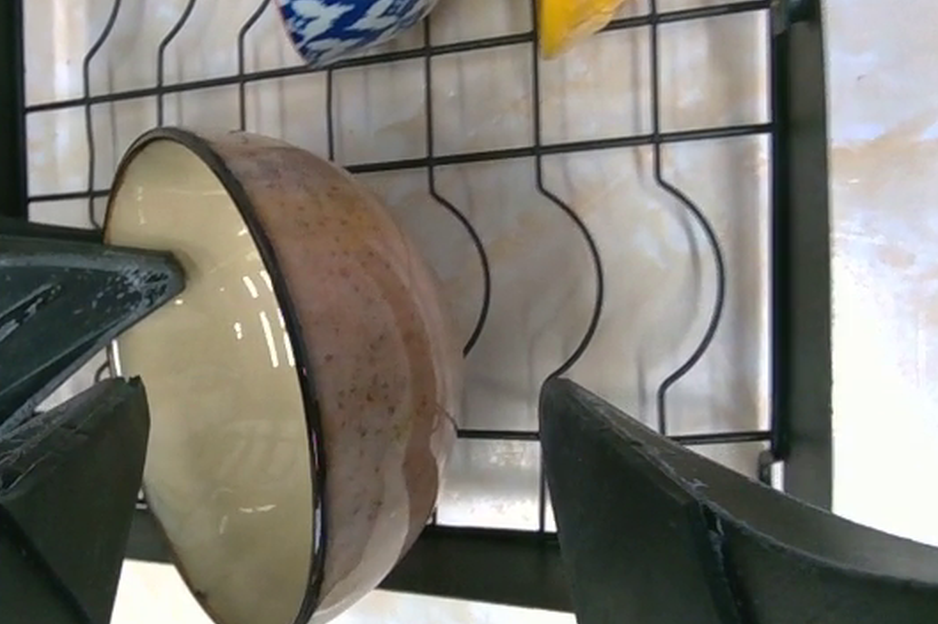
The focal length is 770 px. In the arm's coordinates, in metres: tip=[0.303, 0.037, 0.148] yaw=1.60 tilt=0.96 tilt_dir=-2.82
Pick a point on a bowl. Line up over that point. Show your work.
Bowl: at (297, 360)
Where the gripper would land: (360, 385)
Gap right in the image ≈ -0.010 m
Gap up in the image ≈ 0.006 m
Image right, in the arm's axes = (cos(yaw), sin(yaw)) = (cos(1.60), sin(1.60)) = (-0.029, 1.000)
Image up, in the arm's axes = (-sin(yaw), cos(yaw)) = (-1.000, -0.029)
Move = gap right × image right + gap up × image up = -0.010 × (-0.029, 1.000) + 0.006 × (-1.000, -0.029) = (-0.006, -0.010) m
New position = tip + move = (0.303, 0.037) + (-0.006, -0.010) = (0.297, 0.027) m
Length of the move = √((-0.006)² + (-0.010)²) = 0.012 m
Already lined up (within 0.02 m)? 0.012 < 0.02, so yes
